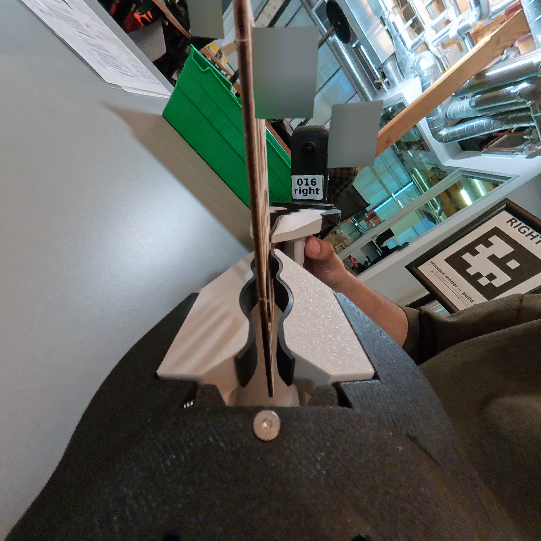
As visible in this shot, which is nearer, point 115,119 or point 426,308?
point 115,119

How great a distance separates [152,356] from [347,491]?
59 millimetres

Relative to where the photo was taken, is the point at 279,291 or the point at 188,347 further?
the point at 279,291

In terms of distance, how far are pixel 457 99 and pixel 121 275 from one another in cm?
444.5

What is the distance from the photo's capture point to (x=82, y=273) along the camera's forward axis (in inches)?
5.05

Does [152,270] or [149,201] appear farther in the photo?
[149,201]

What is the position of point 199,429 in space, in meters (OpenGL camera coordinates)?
(-0.015, -0.035, -0.049)

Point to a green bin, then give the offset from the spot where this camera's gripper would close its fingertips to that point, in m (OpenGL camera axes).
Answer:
(210, 117), offset (-0.092, 0.222, -0.198)

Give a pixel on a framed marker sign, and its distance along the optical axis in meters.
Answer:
(483,263), 0.632 meters

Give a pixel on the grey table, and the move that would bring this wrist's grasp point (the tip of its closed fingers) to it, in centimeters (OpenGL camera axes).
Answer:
(88,234), offset (-11.7, 0.9, 0.7)

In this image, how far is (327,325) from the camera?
0.080 metres

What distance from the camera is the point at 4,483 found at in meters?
0.072

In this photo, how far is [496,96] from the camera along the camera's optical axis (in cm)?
211.1

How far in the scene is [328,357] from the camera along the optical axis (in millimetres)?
69

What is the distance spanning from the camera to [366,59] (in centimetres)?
441.1

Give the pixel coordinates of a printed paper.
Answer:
[96,44]

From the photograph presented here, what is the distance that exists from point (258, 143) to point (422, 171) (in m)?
6.136

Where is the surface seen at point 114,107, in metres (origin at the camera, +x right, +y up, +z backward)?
(-0.181, 0.190, -0.264)

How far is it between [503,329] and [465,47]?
4.191 metres

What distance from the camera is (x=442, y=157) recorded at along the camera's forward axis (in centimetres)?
364.5

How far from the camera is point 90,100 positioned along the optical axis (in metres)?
0.236
